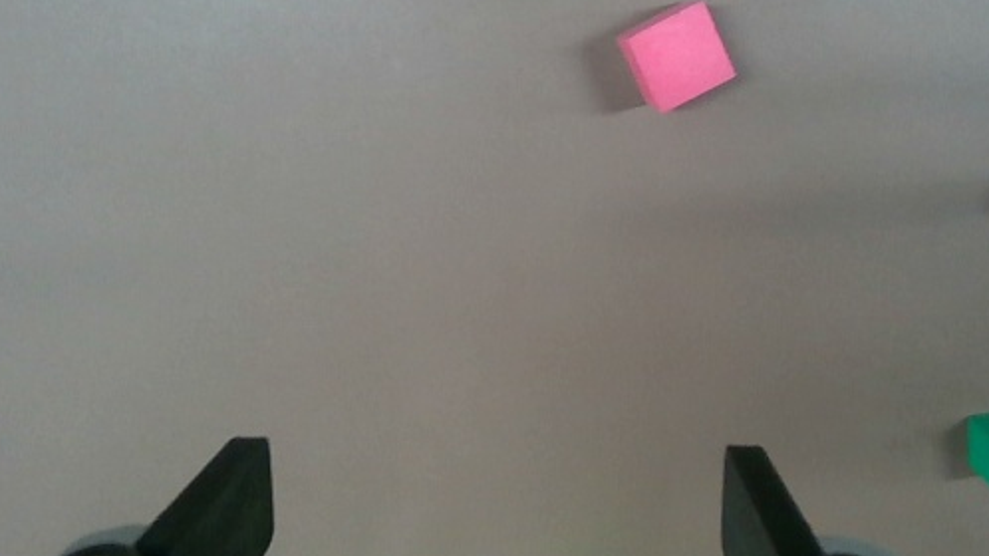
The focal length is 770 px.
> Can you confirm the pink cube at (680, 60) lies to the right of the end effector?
yes
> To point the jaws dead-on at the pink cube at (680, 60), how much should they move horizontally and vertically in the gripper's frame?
4.1 in to the right, then 4.9 in up
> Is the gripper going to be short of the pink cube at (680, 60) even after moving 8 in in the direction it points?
yes
